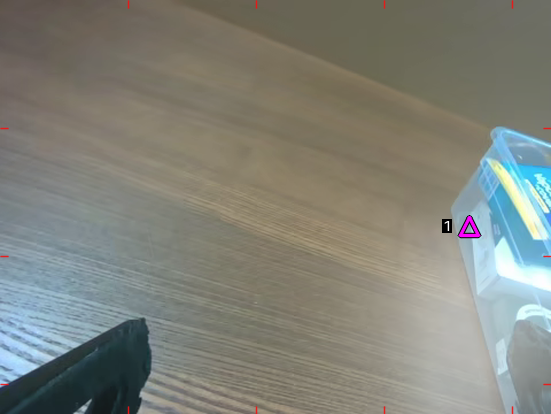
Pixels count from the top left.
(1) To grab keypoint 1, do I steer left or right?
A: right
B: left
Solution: A: right
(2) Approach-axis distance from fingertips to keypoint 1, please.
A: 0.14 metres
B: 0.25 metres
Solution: B: 0.25 metres
